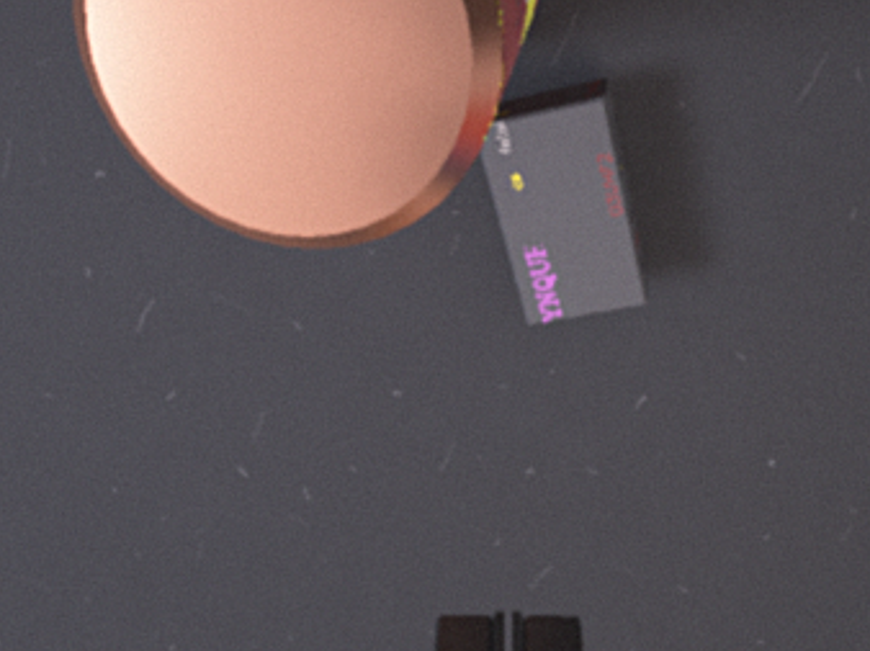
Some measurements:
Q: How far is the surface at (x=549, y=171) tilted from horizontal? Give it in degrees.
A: 0 degrees
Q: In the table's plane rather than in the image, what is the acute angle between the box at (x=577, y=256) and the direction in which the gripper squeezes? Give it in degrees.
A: 76 degrees
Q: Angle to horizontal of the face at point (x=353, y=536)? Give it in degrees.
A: 0 degrees
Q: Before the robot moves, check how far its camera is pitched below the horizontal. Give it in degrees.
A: 59 degrees
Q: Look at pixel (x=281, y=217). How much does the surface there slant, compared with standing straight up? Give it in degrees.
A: 90 degrees
